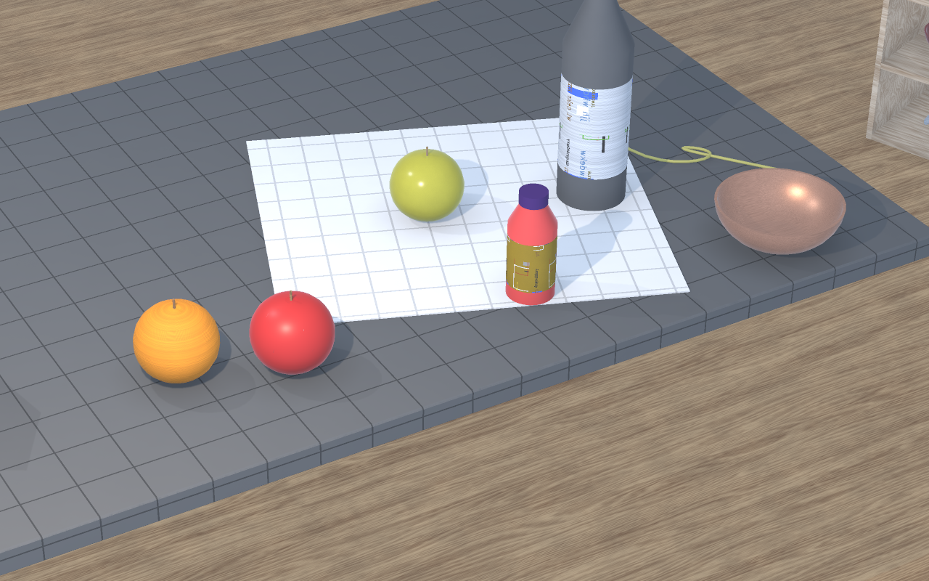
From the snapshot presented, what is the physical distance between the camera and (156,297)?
231.9 centimetres

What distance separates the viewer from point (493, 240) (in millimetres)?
2415

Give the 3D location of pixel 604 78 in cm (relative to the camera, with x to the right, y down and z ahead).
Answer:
(14.7, -22.2, 237.6)

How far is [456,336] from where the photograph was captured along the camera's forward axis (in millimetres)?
2269

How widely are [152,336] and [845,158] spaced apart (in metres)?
2.088

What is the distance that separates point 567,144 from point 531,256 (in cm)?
20.3

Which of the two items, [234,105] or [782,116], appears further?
[782,116]

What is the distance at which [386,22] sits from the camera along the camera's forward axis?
283.4cm

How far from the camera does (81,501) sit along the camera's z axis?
204.5 cm

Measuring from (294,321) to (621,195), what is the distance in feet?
1.563

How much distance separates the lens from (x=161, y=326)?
2152 millimetres

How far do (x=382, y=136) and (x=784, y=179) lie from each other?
464mm

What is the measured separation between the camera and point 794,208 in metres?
2.458

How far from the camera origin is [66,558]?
3.067 meters

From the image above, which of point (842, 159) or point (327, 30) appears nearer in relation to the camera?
point (327, 30)

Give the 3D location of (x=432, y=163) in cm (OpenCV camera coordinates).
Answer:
(-3.4, -13.4, 240.4)

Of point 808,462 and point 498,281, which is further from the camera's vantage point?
point 808,462
